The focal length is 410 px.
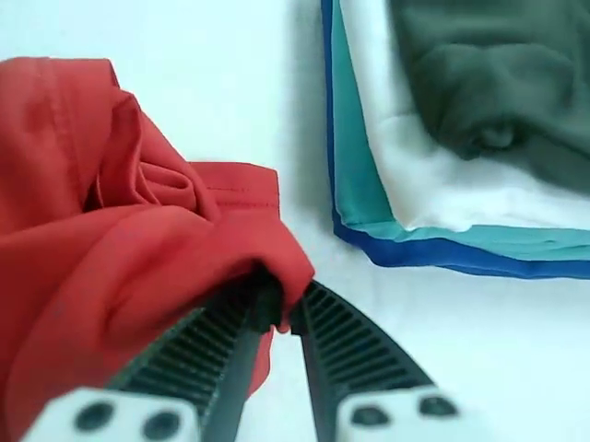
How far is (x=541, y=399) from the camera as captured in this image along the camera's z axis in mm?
175

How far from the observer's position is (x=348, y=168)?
0.492 feet

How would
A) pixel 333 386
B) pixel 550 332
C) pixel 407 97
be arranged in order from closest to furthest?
pixel 333 386
pixel 407 97
pixel 550 332

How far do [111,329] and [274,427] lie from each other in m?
0.082

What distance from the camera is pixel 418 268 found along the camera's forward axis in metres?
0.182

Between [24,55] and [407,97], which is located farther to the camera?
[24,55]

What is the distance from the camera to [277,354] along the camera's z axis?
0.558 ft

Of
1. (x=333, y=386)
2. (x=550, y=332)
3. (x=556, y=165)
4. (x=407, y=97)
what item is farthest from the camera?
(x=550, y=332)

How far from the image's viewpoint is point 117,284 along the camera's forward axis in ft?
0.378

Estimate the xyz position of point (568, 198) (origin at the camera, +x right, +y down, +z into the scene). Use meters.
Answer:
(0.079, -0.007, 0.124)

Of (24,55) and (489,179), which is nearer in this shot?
(489,179)

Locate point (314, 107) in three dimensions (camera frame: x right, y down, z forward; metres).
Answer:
(0.005, -0.053, 0.192)

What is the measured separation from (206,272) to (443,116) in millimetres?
80

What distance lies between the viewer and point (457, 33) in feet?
0.409

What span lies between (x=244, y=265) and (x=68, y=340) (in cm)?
5.2

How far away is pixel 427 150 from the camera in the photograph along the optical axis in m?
0.127

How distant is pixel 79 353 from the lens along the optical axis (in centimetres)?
11.5

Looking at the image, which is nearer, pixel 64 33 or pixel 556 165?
pixel 556 165

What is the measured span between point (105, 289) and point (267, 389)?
0.269ft

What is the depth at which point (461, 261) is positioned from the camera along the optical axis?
0.514 ft

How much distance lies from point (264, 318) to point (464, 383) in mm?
104

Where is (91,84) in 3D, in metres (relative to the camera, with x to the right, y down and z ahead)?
(-0.063, -0.041, 0.124)

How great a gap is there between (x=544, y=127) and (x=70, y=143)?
13.0cm
